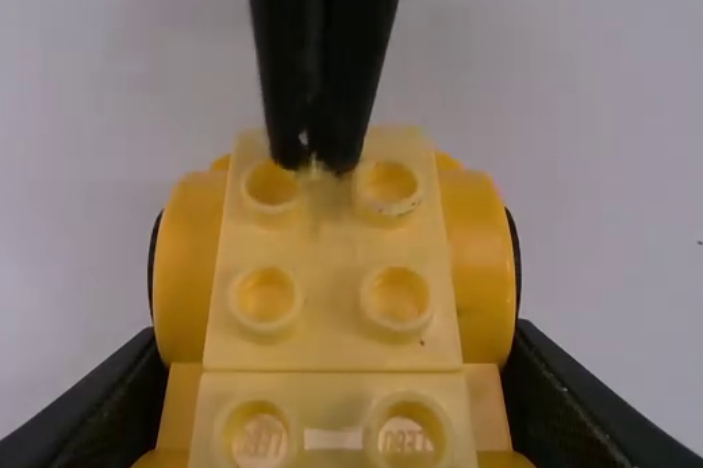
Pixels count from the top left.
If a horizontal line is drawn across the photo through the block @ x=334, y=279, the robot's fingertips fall below it.
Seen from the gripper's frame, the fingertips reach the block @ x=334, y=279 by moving 0 mm to the left, 33 mm up and 20 mm back.
